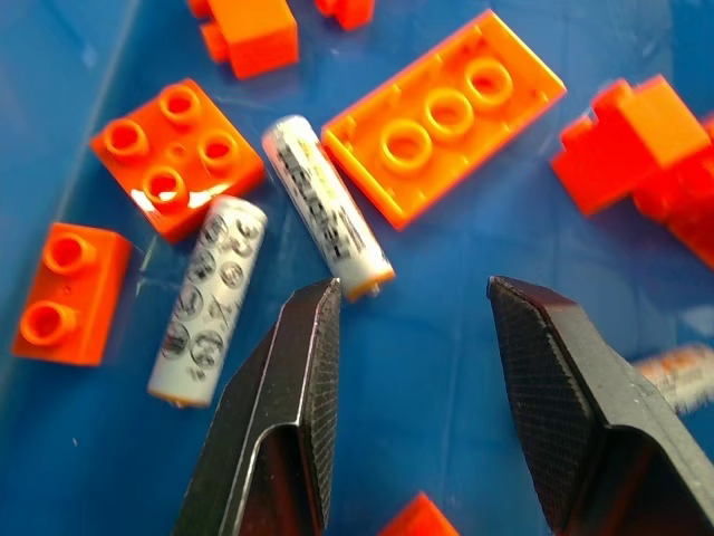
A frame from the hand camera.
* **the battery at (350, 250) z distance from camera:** 10.9 cm.
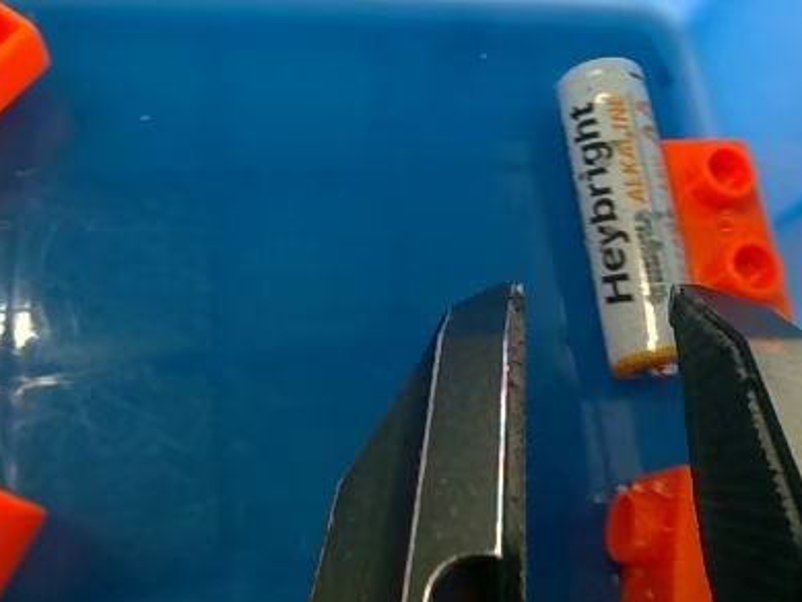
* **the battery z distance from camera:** 12.7 cm.
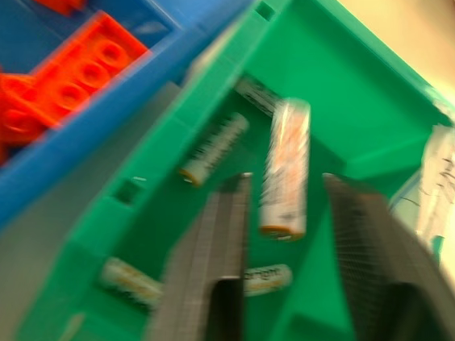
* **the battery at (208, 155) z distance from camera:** 17.1 cm.
